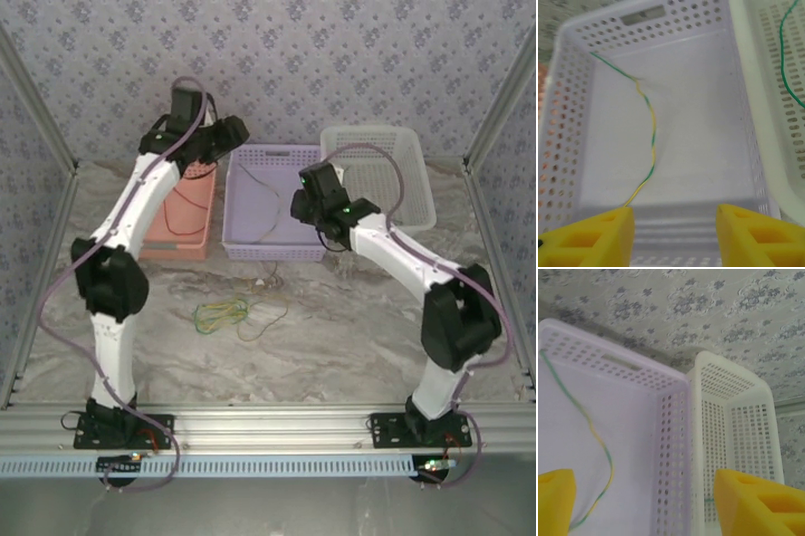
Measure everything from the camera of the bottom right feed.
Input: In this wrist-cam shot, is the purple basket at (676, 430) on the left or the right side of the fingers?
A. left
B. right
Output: B.
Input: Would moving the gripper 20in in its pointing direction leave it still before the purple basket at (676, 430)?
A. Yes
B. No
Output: B.
